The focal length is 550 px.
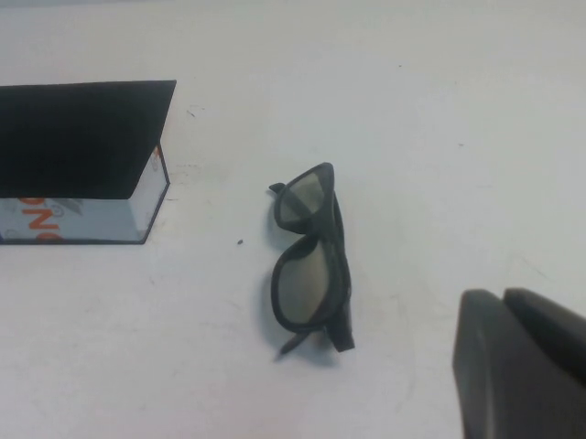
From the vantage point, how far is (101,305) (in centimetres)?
31.4

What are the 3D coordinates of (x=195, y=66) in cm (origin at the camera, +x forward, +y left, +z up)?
(56.1, 9.1, 16.2)

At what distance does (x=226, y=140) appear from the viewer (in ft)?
1.467

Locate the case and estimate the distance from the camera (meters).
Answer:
[78, 151], 0.363 meters

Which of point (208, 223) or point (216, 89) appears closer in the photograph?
point (208, 223)

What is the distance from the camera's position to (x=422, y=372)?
0.881 feet

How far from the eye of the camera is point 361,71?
53.1cm

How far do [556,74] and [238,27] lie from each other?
0.340m

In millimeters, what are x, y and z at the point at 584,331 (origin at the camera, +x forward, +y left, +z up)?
(96, -52, -18)

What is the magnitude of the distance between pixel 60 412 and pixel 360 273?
17.3 centimetres

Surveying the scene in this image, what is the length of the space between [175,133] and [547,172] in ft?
0.938

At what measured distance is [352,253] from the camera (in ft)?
1.101

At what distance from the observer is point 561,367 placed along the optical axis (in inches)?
3.46

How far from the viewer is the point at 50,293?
1.059 ft

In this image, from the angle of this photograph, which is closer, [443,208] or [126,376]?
[126,376]

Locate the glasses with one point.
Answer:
(311, 262)

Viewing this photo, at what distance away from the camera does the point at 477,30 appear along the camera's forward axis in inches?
23.36

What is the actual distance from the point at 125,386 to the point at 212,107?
287 mm

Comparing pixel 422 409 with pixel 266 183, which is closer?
pixel 422 409
